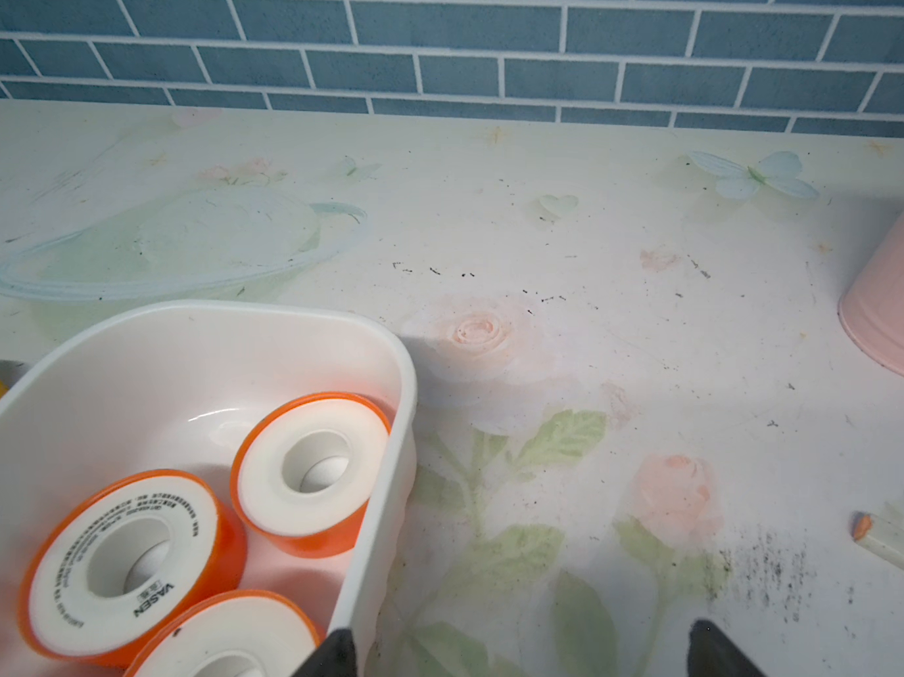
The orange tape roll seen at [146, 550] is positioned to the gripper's left.
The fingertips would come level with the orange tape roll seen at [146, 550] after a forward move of 3.2 inches.
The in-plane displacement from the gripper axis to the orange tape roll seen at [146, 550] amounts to 6.4 inches left and 2.4 inches down.
